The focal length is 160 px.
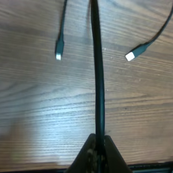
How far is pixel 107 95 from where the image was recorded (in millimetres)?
310

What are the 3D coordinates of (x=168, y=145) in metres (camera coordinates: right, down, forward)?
(0.221, 0.159, 0.400)

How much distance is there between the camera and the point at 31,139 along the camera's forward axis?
1.055 ft

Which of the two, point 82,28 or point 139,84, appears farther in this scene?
point 139,84

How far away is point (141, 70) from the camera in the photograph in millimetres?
301

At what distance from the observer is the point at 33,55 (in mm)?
260

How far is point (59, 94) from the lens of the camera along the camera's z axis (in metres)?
0.293

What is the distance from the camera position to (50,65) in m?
0.270

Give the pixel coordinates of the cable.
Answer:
(97, 72)

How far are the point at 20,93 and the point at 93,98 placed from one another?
0.428 feet

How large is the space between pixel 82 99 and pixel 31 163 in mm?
182

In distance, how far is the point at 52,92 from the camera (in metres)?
0.290

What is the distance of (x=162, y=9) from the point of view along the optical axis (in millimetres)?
260

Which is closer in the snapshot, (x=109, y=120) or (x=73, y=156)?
(x=109, y=120)

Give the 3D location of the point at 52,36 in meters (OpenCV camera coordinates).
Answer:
(-0.053, -0.079, 0.252)

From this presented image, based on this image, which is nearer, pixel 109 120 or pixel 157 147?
pixel 109 120

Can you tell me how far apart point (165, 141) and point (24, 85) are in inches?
14.34

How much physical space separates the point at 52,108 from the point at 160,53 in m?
0.233
